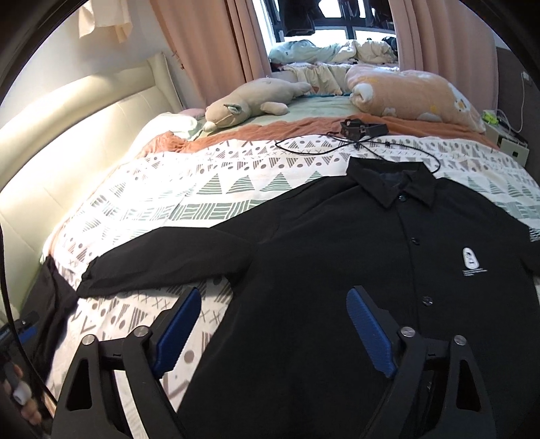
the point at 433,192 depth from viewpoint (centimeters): 29
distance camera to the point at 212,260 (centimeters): 27
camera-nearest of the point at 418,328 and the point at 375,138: point at 418,328
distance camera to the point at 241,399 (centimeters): 15
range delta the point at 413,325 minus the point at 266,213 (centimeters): -18
